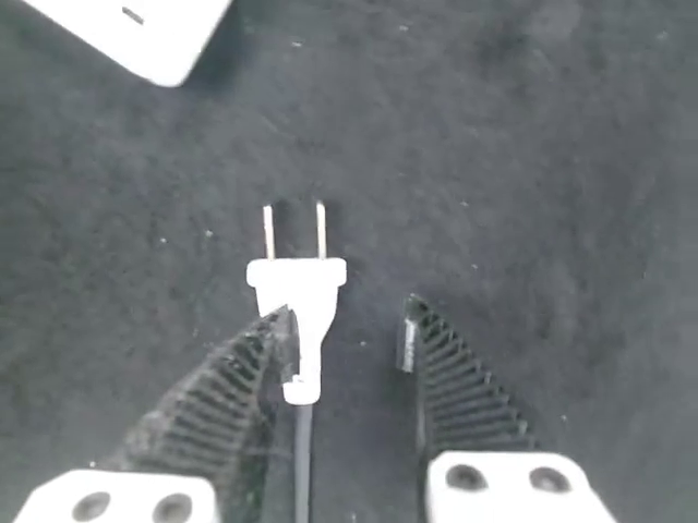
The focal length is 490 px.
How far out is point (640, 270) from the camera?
5.45 inches

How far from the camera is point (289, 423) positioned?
0.137m

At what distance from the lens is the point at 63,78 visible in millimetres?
112

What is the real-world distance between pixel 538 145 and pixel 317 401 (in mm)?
90

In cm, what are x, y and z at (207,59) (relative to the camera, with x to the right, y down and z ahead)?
(-3.1, -4.5, 11.4)

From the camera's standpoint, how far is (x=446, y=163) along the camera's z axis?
0.126 metres

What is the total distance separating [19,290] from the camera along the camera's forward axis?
0.122 metres

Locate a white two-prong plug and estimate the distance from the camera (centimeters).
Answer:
(297, 288), 11.7 centimeters

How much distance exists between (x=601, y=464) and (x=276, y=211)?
0.124 m

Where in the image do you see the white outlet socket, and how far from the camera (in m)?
[143,33], 0.103 m

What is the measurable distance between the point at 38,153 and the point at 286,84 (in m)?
0.059

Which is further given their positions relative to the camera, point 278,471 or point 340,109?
point 278,471

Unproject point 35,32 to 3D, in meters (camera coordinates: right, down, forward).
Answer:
(-0.068, -0.049, 0.109)

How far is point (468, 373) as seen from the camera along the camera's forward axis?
10.1 centimetres

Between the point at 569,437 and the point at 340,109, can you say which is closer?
the point at 340,109

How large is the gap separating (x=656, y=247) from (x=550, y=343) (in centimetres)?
3.9

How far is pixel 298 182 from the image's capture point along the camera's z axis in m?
0.123

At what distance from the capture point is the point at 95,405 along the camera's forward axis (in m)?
0.130

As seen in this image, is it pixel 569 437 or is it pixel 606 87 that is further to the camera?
pixel 569 437
